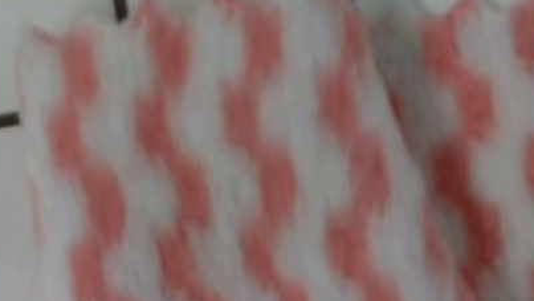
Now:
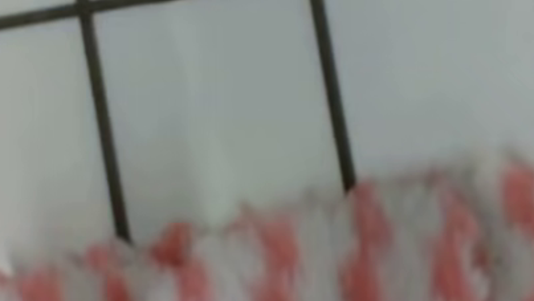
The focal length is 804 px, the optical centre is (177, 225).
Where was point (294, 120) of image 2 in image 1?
out of view
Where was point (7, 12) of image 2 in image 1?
out of view
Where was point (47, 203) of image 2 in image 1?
[51, 26]
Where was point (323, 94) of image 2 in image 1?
out of view
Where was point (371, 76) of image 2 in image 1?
out of view
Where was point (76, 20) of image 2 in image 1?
out of view
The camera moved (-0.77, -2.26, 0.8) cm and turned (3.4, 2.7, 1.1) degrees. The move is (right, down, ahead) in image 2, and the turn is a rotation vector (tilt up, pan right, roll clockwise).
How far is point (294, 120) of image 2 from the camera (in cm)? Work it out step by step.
Same point in image 1: out of view, so can't triangulate
Depth ≈ 13.7 cm
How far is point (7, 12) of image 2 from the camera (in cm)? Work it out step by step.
Same point in image 1: out of view, so can't triangulate
Depth ≈ 13.8 cm
